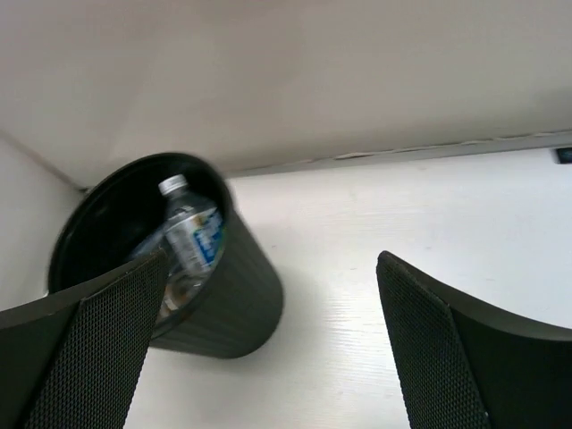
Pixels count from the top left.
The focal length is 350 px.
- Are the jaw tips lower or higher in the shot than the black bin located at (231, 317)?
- In the shot, the jaw tips appear higher than the black bin located at (231, 317).
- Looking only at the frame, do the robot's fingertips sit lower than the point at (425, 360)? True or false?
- False.
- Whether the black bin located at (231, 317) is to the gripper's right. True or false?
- False.
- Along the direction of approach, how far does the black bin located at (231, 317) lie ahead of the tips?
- The forward offset of the black bin located at (231, 317) from the gripper's fingertips along the tool axis is 0.092 m.
